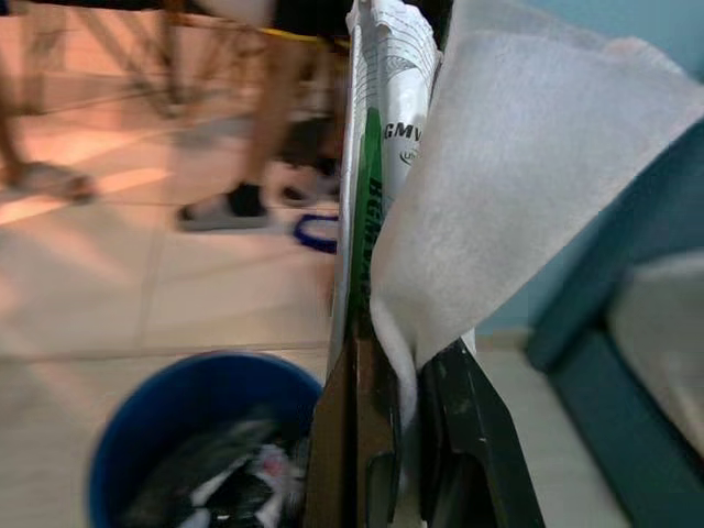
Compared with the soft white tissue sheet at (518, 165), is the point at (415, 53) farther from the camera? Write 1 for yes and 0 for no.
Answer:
1
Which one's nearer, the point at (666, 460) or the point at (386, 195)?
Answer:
the point at (386, 195)
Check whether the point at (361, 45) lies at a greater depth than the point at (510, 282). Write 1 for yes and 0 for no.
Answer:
1
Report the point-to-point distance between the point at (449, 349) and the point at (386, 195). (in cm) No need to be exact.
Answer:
5 cm
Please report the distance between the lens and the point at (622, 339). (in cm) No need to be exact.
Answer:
87 cm
